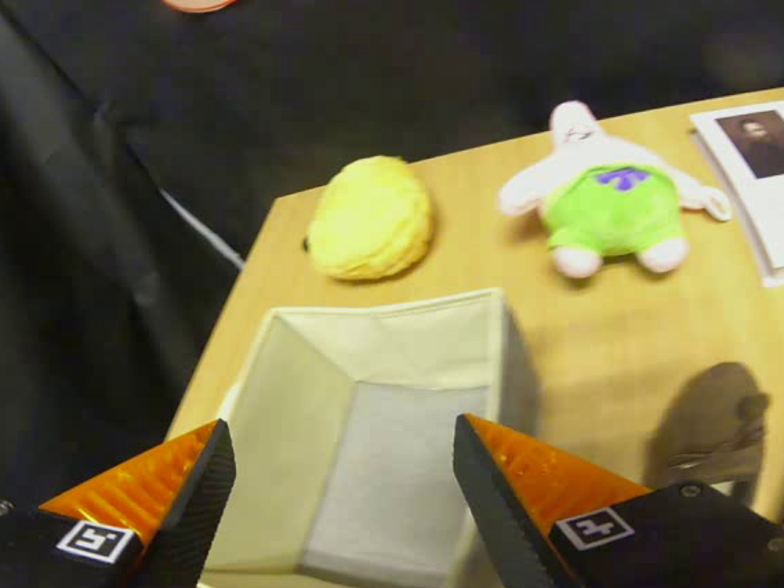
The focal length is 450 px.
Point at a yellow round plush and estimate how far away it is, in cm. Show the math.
Pixel: (371, 217)
Endpoints: (311, 219), (434, 219)
Apparent size = 434 − 311 = 123 px
True size ≈ 14.7 cm
Depth = focal length × true size / apparent size = 450 × 14.7 / 123 = 53.8 cm
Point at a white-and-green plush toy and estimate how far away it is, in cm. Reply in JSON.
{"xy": [613, 196], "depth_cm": 34.8}
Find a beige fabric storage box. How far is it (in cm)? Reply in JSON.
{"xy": [395, 331], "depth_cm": 33.8}
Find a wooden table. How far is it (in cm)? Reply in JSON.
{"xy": [685, 318], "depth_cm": 32.4}
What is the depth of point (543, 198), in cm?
40.6
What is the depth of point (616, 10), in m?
0.467
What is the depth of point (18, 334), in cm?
69.9
